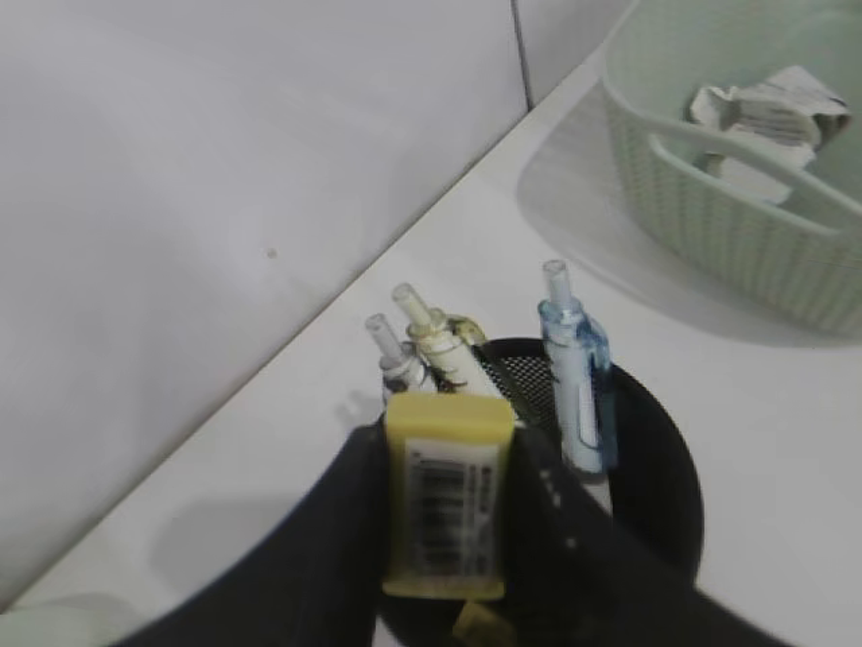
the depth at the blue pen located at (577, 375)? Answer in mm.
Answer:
approx. 159 millimeters
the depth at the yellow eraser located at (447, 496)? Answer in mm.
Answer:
approx. 107 millimeters
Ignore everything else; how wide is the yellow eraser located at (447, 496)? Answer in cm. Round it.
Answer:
approx. 2 centimeters
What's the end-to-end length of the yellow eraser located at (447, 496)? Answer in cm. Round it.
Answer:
approx. 3 centimeters
